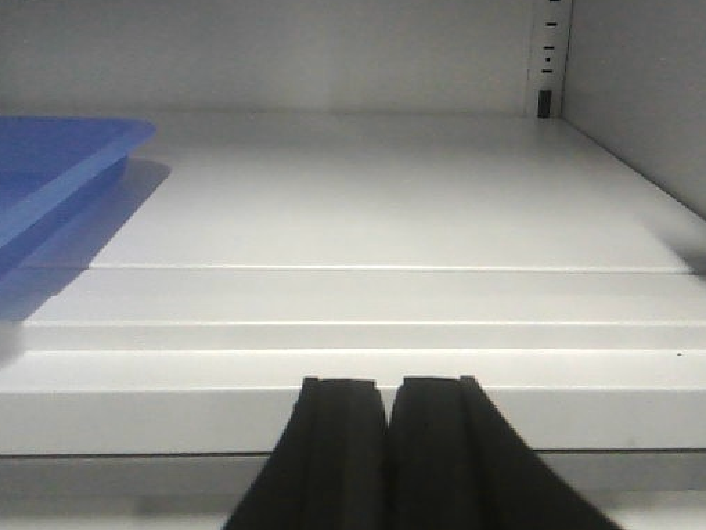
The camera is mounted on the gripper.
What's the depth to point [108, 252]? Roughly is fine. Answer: 30cm
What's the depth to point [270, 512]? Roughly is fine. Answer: 8cm
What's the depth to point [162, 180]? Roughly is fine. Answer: 41cm
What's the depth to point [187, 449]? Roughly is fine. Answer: 22cm
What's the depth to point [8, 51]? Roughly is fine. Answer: 59cm
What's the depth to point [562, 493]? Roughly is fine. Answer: 8cm
